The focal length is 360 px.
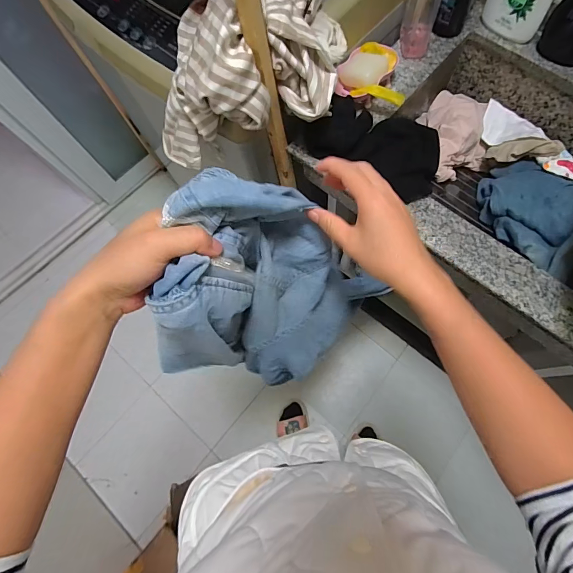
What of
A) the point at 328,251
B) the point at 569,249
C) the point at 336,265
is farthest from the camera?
the point at 569,249

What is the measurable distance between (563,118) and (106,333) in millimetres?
925

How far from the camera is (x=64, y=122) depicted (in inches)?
48.88

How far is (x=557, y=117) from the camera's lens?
0.697 meters

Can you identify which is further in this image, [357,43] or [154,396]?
[154,396]

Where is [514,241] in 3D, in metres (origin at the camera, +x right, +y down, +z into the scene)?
(0.384, -0.078, 0.566)

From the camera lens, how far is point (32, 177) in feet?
5.746

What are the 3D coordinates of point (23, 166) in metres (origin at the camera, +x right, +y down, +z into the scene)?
(-1.181, -0.566, 1.744)

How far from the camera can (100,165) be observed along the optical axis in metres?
1.419

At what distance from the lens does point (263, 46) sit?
1.417 feet

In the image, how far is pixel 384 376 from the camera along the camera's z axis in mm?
1251

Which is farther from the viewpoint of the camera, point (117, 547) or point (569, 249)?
point (117, 547)

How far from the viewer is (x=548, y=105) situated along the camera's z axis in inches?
27.16

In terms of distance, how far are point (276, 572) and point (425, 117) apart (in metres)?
0.818

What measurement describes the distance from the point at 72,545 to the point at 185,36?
1.259m

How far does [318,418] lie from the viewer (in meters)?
1.275

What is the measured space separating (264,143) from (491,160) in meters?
0.480

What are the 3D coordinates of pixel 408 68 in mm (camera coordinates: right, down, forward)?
(244, -436, 649)

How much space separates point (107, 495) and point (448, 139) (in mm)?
1374

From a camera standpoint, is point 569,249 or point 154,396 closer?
point 569,249

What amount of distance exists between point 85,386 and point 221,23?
41.3 cm

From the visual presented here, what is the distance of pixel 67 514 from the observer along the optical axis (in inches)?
44.73

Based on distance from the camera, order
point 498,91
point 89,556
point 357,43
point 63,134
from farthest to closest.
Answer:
point 63,134 > point 89,556 > point 498,91 > point 357,43
